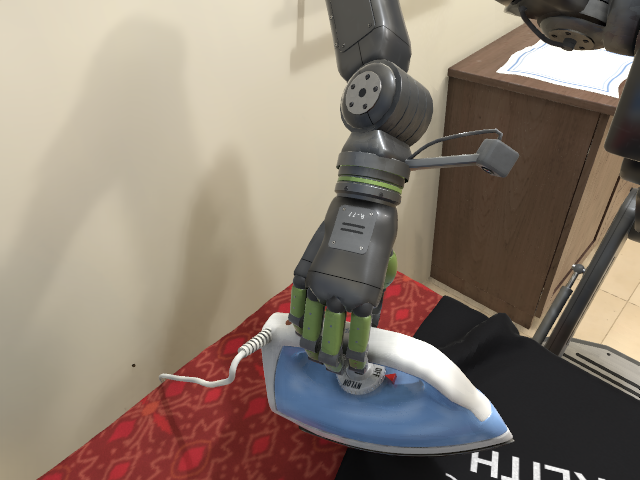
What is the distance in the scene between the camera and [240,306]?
1026mm

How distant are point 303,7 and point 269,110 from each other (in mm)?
185

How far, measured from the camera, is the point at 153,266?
81.0 cm

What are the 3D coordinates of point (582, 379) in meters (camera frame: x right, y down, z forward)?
(0.326, 0.173, 0.574)

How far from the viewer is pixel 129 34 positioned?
0.621m

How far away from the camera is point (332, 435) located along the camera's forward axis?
1.534 feet

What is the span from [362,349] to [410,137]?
0.619 ft

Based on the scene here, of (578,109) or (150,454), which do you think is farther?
(578,109)

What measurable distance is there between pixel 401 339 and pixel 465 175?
107.6 centimetres

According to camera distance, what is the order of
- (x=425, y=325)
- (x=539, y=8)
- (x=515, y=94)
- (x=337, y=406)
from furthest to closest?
(x=515, y=94)
(x=425, y=325)
(x=539, y=8)
(x=337, y=406)

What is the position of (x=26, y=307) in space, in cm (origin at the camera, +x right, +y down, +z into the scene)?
(-42.9, 9.9, 67.6)

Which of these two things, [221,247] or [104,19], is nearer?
[104,19]

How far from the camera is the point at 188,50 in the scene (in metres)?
0.691

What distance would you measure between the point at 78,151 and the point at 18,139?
0.241 ft

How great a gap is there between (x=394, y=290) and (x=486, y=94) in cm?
73.3

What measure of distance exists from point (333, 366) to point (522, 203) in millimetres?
1080

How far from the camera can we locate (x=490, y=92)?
1.190 m

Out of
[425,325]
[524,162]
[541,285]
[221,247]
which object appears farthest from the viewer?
[541,285]

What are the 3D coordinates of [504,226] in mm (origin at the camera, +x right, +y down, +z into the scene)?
(551, -40, 1383)

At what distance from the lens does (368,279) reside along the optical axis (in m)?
0.369

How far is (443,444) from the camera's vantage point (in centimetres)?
42.4

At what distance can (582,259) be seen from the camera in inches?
63.27

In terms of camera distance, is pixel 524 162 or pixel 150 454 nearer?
pixel 150 454
